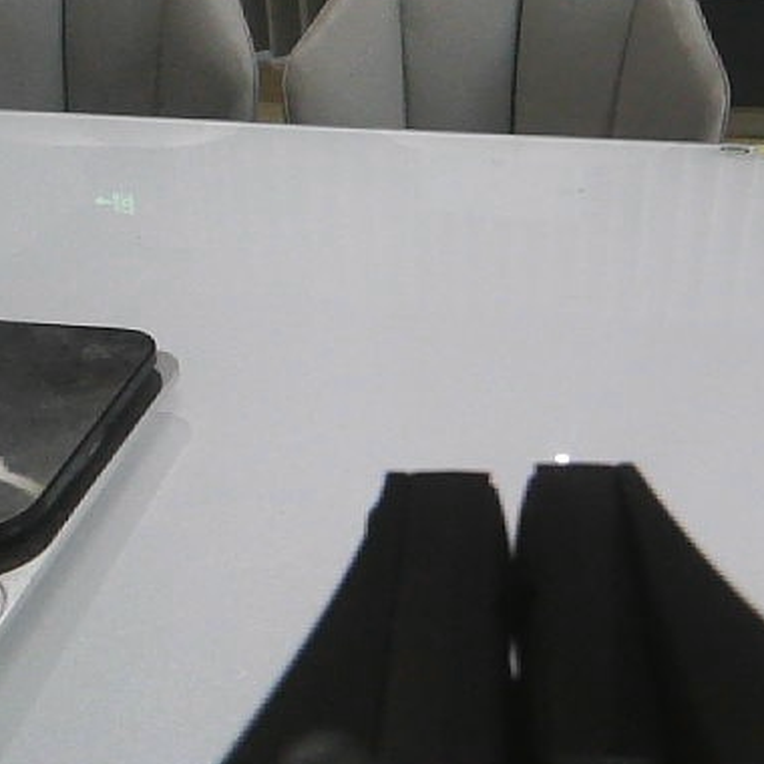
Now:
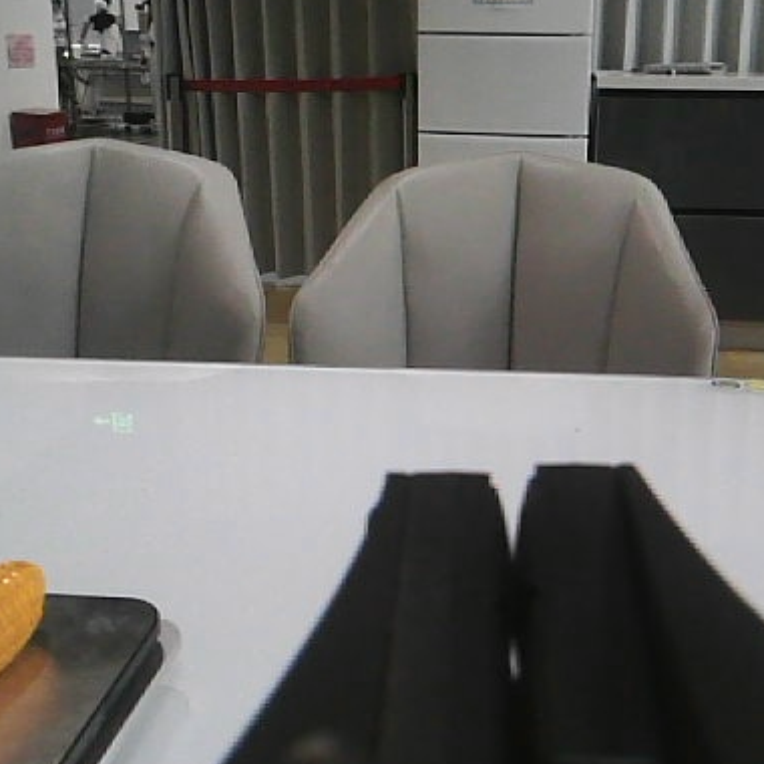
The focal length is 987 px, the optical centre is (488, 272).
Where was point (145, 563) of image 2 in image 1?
[142, 303]
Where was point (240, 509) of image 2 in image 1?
[236, 256]
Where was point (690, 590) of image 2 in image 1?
on the gripper
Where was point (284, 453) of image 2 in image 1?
[280, 206]
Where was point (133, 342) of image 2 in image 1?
[123, 102]
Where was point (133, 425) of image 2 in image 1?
[124, 176]
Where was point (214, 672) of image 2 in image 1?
[214, 401]
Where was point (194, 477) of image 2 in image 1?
[188, 226]
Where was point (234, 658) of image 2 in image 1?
[233, 389]
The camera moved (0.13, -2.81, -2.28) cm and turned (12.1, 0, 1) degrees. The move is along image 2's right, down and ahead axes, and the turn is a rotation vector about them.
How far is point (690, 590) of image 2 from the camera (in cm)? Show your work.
Match in image 1: it moves with the camera, so can't triangulate
Estimated depth ≈ 8.7 cm
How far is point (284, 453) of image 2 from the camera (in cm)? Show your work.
Match in image 1: (280, 206)
Lens distortion: small
With the camera's turn undone = (280, 206) rotated by (-12.1, 0, -1) degrees = (279, 419)
Shift in y = 419 − 453 = -34 px
Pixels from centre = 419 − 272 = 147 px
Depth = (focal length × move down − pixels from centre × move ahead) ÷ shift = (987 × (-2.81) − 147 × (-2.28)) ÷ (-34) = (-2773.47 − (-335.16)) ÷ (-34) = -2438.31 ÷ (-34) = 71.7 cm
